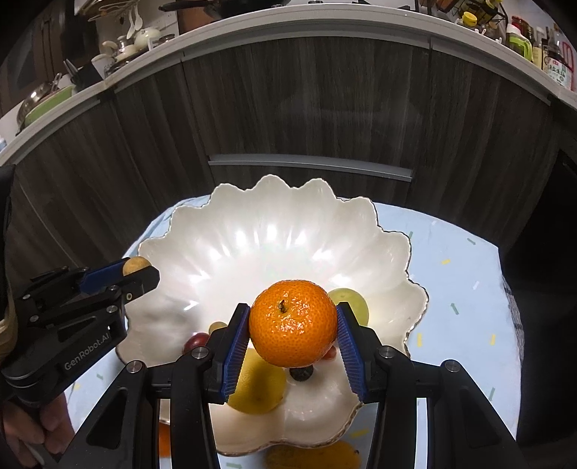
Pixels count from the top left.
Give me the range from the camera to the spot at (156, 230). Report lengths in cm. 34cm.
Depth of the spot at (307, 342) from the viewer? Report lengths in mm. 93mm.
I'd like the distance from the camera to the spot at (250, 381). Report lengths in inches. 5in.
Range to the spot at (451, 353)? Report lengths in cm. 17cm.
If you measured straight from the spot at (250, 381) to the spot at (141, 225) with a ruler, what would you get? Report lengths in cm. 95cm.
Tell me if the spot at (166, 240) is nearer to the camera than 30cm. Yes.
